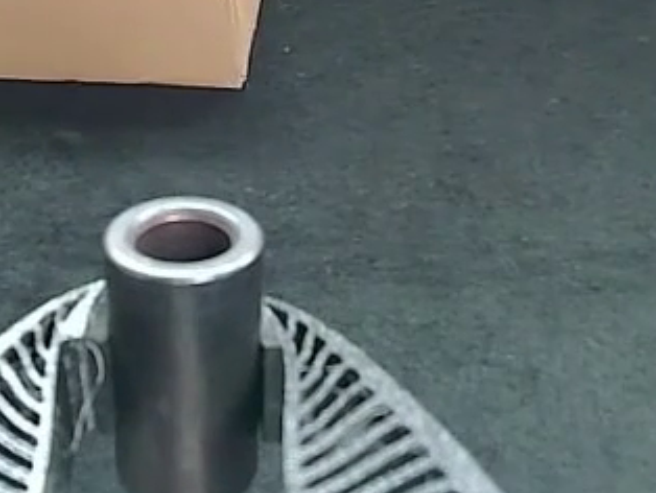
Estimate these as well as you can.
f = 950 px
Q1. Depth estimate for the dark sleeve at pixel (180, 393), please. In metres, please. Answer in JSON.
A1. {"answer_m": 0.117}

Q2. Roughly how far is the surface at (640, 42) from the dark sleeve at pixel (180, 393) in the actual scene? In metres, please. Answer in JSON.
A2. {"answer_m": 0.216}

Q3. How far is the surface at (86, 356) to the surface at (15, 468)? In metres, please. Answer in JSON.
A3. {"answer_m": 0.024}

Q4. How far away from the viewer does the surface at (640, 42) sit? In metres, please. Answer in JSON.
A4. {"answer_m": 0.287}

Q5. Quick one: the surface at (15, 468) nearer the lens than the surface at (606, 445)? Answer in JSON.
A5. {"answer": true}

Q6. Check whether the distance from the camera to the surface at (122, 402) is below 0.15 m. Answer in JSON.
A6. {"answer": true}

